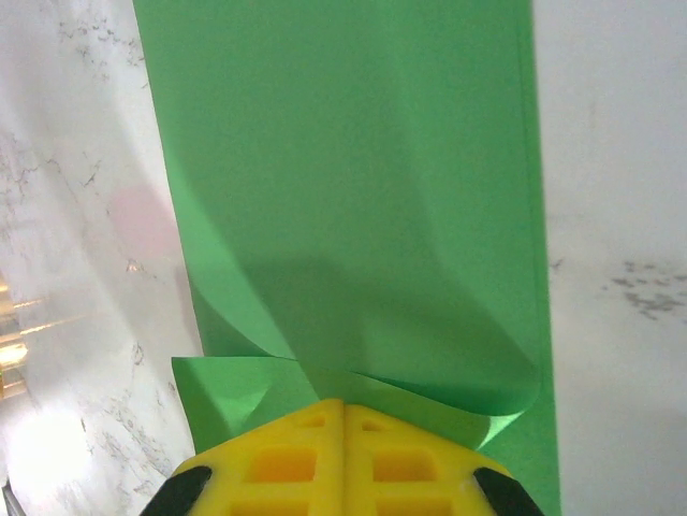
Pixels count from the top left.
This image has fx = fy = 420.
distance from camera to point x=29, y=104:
19 cm
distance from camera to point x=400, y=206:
7 cm
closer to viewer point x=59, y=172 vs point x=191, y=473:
point x=191, y=473
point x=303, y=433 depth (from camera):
7 cm
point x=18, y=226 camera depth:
25 cm
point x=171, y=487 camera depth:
6 cm
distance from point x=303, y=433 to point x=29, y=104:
21 cm
